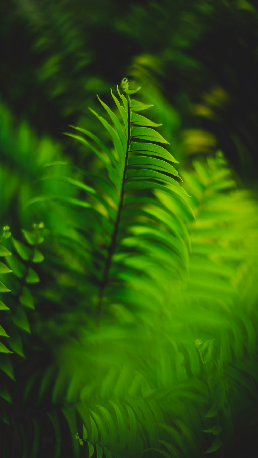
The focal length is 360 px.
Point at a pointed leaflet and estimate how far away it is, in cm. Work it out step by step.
Location: (88, 190)
Opposite edges: (39, 180), (114, 192)
Size in the image = √((114 - 39)² + (192 - 180)²) = 76 px
Actual size ≈ 5.4 cm
Distance = focal length · actual size / size in the image = 360 · 5.4 / 76 = 25.6 cm
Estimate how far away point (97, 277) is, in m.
0.309
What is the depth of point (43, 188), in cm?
35.0
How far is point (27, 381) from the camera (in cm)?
27.2
